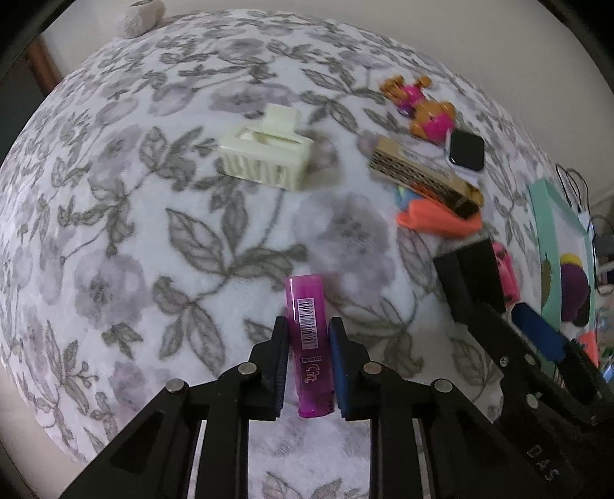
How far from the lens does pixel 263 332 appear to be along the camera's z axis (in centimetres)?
12.6

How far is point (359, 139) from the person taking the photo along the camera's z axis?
0.164 m

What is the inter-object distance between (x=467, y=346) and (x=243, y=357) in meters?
0.157

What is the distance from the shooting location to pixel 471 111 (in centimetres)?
20.7

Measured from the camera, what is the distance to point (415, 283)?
0.469ft

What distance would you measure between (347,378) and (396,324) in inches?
2.89

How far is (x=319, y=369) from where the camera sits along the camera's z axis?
0.369 feet

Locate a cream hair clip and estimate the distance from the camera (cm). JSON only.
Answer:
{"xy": [267, 154], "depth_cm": 11.8}

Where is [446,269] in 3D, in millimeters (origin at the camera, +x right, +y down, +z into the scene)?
(89, 3, 131)

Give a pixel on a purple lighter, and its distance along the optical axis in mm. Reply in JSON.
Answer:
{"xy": [307, 338], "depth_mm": 114}

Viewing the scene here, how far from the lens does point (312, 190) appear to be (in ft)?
0.486

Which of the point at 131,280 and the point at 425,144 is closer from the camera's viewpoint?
the point at 131,280

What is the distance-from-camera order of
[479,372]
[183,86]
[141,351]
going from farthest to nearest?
1. [183,86]
2. [479,372]
3. [141,351]

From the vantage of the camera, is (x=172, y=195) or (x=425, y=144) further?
(x=425, y=144)

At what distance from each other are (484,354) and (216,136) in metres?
0.270

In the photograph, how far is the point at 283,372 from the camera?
8.8 cm

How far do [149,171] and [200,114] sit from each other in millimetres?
66

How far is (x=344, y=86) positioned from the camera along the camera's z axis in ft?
0.590

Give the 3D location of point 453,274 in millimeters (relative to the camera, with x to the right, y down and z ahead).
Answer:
(90, 7, 125)
